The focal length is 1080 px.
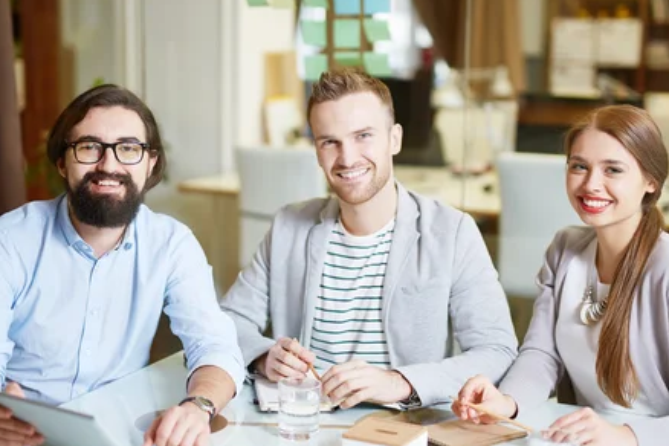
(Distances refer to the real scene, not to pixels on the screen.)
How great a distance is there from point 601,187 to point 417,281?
47 cm

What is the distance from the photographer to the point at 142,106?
87.4 inches

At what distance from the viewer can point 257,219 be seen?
4347 mm

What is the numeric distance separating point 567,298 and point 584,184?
24cm

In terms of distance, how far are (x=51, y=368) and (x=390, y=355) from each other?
28.1 inches

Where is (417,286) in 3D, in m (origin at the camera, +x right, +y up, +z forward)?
(0.18, -0.14, 2.32)

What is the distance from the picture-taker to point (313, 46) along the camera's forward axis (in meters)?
4.27

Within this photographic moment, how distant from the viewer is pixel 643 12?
7027 mm

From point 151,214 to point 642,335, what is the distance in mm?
1017

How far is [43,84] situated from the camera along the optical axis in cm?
484

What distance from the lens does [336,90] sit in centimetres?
232

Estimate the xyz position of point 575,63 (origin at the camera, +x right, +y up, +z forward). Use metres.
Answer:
(1.61, 1.06, 7.20)

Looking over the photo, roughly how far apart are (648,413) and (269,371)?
0.73m

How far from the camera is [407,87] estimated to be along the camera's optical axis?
14.0ft

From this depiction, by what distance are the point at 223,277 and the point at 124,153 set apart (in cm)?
246

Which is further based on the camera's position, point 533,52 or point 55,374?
point 533,52

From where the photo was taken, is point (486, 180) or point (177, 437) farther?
point (486, 180)

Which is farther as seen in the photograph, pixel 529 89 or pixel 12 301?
pixel 529 89

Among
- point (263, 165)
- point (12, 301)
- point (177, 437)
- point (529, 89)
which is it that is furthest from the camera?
point (529, 89)

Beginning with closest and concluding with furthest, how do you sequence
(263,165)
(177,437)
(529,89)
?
(177,437), (263,165), (529,89)

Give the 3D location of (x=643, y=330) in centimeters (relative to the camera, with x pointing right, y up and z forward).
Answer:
(58, -20, 203)

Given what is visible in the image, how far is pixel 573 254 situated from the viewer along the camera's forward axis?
7.13ft

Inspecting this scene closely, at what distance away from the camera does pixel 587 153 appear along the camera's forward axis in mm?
2078
